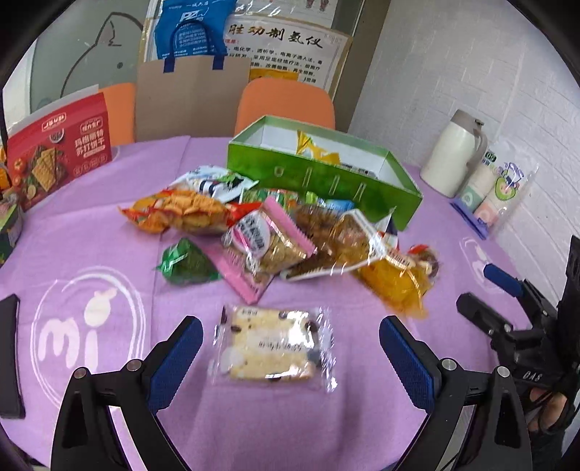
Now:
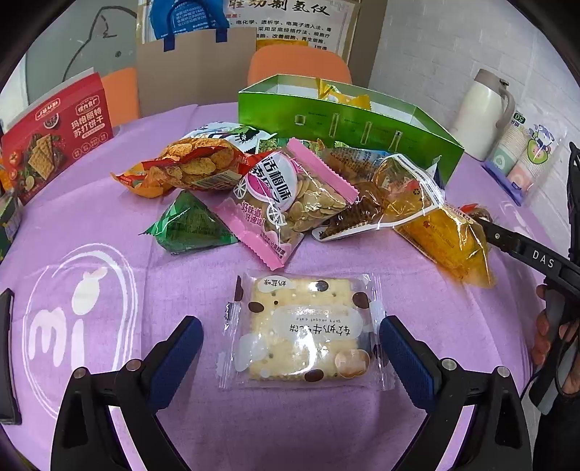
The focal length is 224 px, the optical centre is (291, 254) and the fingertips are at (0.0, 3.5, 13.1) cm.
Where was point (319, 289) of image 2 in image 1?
[282, 317]
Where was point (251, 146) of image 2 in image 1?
[236, 194]
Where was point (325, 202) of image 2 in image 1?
[290, 253]
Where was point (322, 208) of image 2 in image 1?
[288, 258]
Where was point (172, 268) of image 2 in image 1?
[173, 296]
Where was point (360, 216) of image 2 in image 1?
[317, 263]
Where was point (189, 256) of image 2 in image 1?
[186, 288]
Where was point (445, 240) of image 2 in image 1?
[388, 281]
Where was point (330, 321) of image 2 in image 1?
[288, 341]
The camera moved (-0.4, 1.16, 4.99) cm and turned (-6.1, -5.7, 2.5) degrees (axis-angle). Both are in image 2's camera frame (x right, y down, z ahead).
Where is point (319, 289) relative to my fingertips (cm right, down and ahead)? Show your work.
Same point in image 1: (282, 317)
Lens distortion: small
Without the rotation = (282, 317) rotated by (6.1, 5.7, -2.5) degrees = (306, 292)
Disparity in x = 306 − 319 = -13 px
Pixels from centre = 306 − 291 = 15 px
Depth = (focal length × move right − pixels from centre × move ahead) ÷ disparity = (224 × (-0.4) − 15 × 4.99) ÷ (-13) = (-89.6 − 74.85) ÷ (-13) = -164.45 ÷ (-13) = 12.6 cm
Right of the camera = (x − centre x) × depth ÷ focal length = (319 − 291) × 12.6 ÷ 224 = 1.6 cm
Down from the camera = (y − centre y) × depth ÷ focal length = (289 − 254) × 12.6 ÷ 224 = 2.0 cm
From the fingertips = (right, down, depth) − fingertips = (1.6, 2.0, 12.6) − (0.0, 3.5, 13.1) = (1.6, -1.5, -0.5) cm
Is that point where the fingertips would close? maybe
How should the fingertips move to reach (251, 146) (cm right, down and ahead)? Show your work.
Same point in image 1: (236, 194)
Lens distortion: too large to triangulate
Estimated depth ≈ 20.4 cm
Right of the camera ≈ -4.0 cm
Down from the camera ≈ -10.9 cm
From the fingertips = (right, down, depth) − fingertips = (-4.0, -10.9, 20.4) − (0.0, 3.5, 13.1) = (-4.0, -14.4, 7.3) cm
Is that point where the fingertips would close? no
